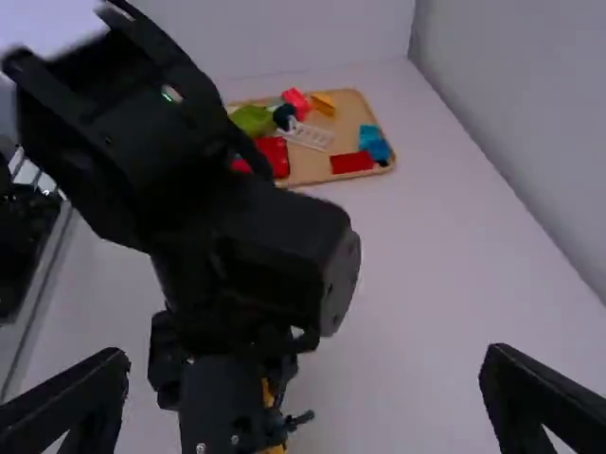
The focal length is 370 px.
Query: Give me the depth of the spot at pixel 282,239. In cm, please. Number only.
Result: 15.5
Query: Give me the depth of the spot at pixel 542,138. In cm, please. Number only.
Result: 52.2
Query: Give me the depth of the spot at pixel 411,106. In cm, please. Number only.
Result: 73.0
Query: Give me the depth of the spot at pixel 205,426. In cm, please. Number only.
Result: 21.2
Query: Give me the depth of the spot at pixel 95,189. In cm, please. Number only.
Result: 14.8
